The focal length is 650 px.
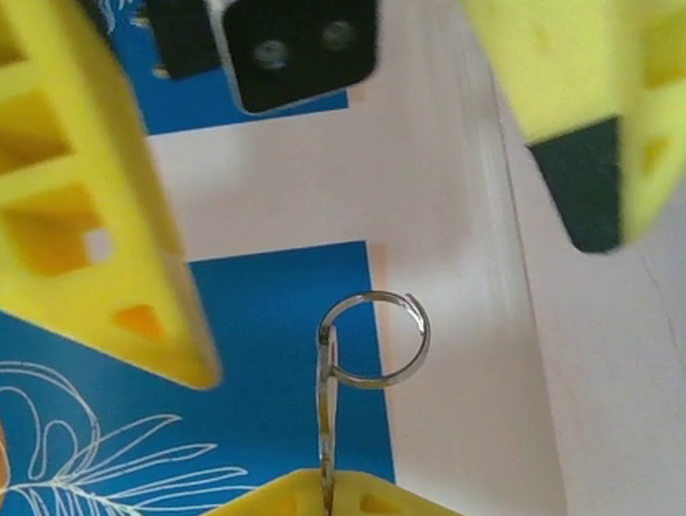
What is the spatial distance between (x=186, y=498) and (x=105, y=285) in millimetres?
513

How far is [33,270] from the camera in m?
0.074

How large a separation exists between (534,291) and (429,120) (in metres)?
0.182

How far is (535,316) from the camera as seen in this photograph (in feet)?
1.693

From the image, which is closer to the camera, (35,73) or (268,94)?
(35,73)

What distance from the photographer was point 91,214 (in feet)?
0.263

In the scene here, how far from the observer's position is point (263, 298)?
568mm

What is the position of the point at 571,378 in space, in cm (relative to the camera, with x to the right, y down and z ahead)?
(15.6, 8.3, 44.4)

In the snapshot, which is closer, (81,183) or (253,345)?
(81,183)

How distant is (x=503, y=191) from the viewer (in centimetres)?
56.7

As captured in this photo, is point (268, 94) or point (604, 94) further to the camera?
point (268, 94)

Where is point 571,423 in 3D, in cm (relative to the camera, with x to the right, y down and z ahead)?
(16.1, 11.6, 45.6)

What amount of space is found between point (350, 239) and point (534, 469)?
0.244 meters

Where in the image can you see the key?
[324, 424]

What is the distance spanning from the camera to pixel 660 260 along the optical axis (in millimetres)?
292

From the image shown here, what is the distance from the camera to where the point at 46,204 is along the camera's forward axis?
74 mm

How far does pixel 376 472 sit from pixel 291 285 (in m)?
0.174

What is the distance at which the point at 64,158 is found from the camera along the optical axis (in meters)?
0.071
